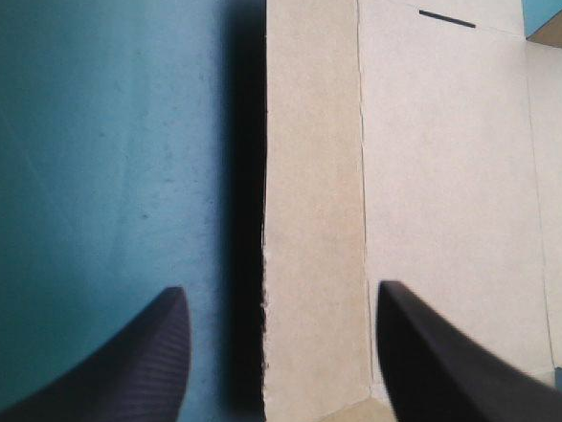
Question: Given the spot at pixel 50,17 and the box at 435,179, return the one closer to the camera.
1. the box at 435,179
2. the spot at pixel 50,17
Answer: 2.

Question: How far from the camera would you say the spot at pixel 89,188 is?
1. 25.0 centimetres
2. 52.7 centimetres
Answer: 1.

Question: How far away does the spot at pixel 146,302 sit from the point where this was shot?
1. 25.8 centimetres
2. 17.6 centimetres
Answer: 1.

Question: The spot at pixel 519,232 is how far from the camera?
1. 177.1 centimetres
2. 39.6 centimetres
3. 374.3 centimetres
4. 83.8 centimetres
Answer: 2.

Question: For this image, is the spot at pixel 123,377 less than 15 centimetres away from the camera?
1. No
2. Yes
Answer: 2.

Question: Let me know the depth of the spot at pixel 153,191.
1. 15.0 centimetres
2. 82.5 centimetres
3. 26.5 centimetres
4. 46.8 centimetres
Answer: 3.

